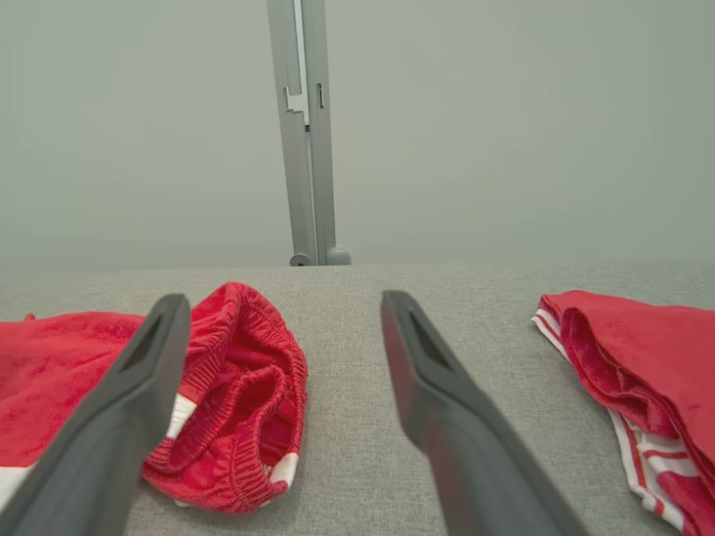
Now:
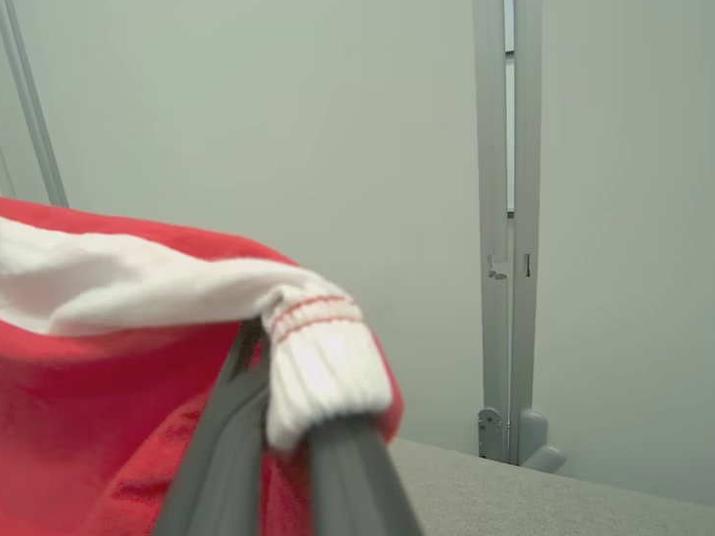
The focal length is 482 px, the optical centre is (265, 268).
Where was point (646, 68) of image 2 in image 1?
out of view
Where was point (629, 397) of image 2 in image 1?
[415, 206]
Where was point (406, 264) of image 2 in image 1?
[205, 102]
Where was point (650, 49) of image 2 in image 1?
out of view
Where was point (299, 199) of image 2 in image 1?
[76, 38]
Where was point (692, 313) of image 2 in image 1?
[458, 112]
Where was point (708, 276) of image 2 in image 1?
[468, 73]
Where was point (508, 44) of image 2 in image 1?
out of view
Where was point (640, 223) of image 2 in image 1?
[411, 26]
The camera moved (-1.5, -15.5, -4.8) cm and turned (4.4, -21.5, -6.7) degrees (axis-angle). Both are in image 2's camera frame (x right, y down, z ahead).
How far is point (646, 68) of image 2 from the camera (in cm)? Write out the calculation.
Match in image 1: out of view, so can't triangulate
Depth ≈ 46.5 cm
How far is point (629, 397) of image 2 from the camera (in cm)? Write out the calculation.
Match in image 1: (415, 206)
Lens distortion: too large to triangulate
Depth ≈ 56.6 cm
